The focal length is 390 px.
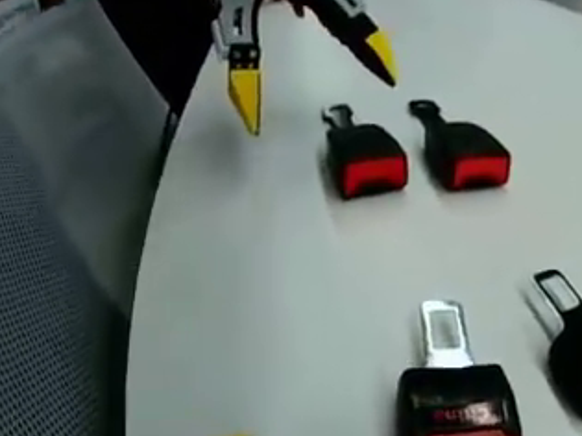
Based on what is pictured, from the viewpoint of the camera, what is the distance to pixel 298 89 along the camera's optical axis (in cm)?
45.5

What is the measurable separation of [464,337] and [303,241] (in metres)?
0.120

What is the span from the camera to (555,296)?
17.1cm

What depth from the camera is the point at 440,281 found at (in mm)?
211

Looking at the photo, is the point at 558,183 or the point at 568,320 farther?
the point at 558,183

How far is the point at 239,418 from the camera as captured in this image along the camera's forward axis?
17.2 centimetres

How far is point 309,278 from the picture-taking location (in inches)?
9.10

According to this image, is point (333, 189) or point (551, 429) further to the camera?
point (333, 189)

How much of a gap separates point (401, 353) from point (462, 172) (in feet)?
0.467

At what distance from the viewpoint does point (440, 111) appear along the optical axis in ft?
1.221

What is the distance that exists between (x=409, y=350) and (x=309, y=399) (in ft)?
0.186

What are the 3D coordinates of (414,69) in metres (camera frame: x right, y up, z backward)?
(0.152, 0.201, -0.476)

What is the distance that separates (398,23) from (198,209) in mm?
609

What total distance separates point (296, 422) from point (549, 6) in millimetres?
1430

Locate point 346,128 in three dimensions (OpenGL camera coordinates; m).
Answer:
(0.041, 0.071, -0.303)

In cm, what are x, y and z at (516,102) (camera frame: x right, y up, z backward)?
(24.7, 14.0, -38.1)

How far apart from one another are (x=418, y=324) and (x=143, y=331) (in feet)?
0.533

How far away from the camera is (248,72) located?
0.285m

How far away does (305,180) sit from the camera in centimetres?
30.8

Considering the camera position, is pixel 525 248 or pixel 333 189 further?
pixel 333 189

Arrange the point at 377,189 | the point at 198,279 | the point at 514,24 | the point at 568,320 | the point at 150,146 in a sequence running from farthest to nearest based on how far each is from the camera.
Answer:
the point at 514,24 > the point at 150,146 > the point at 377,189 > the point at 198,279 > the point at 568,320

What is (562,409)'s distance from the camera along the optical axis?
0.137m

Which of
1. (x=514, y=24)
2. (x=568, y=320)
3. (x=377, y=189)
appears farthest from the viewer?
(x=514, y=24)
